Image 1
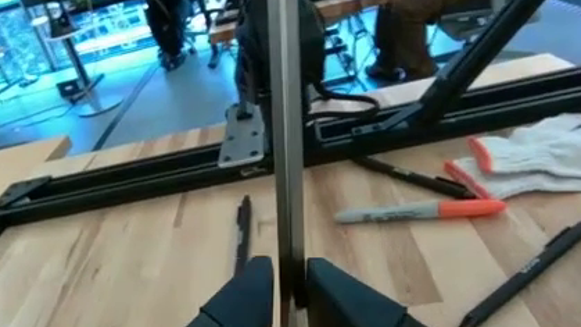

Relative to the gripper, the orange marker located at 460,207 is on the right.
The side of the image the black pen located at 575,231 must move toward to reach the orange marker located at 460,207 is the left.
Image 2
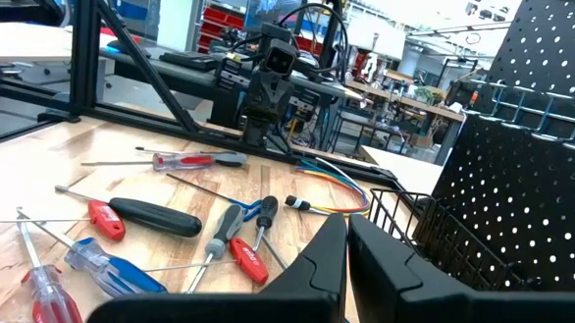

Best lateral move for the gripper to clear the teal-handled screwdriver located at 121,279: right.
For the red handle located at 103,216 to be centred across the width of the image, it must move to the right.
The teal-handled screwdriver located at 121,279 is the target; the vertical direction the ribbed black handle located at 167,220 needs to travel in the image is down.
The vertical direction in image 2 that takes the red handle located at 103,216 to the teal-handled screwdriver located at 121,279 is down.
